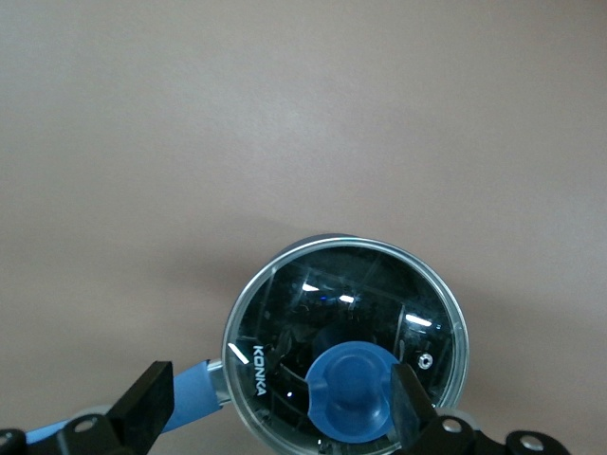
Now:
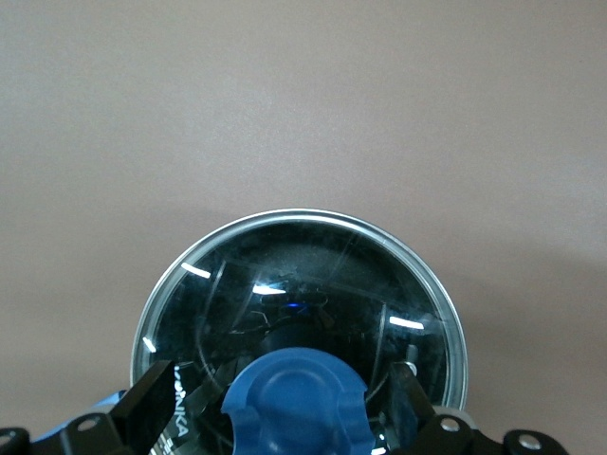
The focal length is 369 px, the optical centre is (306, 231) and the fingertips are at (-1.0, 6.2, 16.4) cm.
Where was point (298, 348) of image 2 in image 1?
[358, 341]
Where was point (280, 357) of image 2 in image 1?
[345, 347]
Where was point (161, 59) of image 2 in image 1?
[237, 92]
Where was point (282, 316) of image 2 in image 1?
[329, 310]
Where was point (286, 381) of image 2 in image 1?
[347, 362]
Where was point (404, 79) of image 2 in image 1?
[431, 124]
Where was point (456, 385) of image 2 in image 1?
[458, 372]
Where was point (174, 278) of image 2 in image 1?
[257, 284]
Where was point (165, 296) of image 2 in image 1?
[250, 295]
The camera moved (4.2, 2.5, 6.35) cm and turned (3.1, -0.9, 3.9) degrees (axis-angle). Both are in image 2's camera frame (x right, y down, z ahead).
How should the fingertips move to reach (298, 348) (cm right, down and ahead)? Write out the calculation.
Same point in image 1: (358, 341)
Lens distortion: small
With the camera's turn undone = (358, 341) rotated by (-3.1, 0.9, -3.9) degrees = (373, 359)
Shift in x = 373 − 298 = 75 px
Pixels from centre = 373 − 306 = 67 px
Depth = (focal length × move right − pixels from centre × move ahead) / shift = (369 × 4.2 − 67 × 6.35) / 75 = (1549.8 − 425.45) / 75 = 1124.35 / 75 = 15.0 cm
Right of the camera = (x − centre x) × depth / focal length = (298 − 306) × 15.0 / 369 = -0.3 cm
Down from the camera = (y − centre y) × depth / focal length = (348 − 231) × 15.0 / 369 = 4.8 cm
From the fingertips = (right, down, depth) − fingertips = (-0.3, 4.8, 15.0) − (-1.0, 6.2, 16.4) = (0.7, -1.4, -1.4) cm
Between the fingers? maybe
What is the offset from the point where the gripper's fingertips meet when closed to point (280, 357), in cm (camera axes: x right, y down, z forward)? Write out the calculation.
Same point in image 1: (345, 347)
Lens distortion: small
With the camera's turn undone = (345, 347) rotated by (-3.1, 0.9, -3.9) degrees = (360, 366)
Shift in x = 360 − 280 = 80 px
Pixels from centre = 360 − 306 = 54 px
Depth = (focal length × move right − pixels from centre × move ahead) / shift = (369 × 4.2 − 54 × 6.35) / 80 = (1549.8 − 342.9) / 80 = 1206.9 / 80 = 15.1 cm
Right of the camera = (x − centre x) × depth / focal length = (280 − 306) × 15.1 / 369 = -1.1 cm
Down from the camera = (y − centre y) × depth / focal length = (357 − 231) × 15.1 / 369 = 5.2 cm
From the fingertips = (right, down, depth) − fingertips = (-1.1, 5.2, 15.1) − (-1.0, 6.2, 16.4) = (-0.1, -1.0, -1.3) cm
Between the fingers? maybe
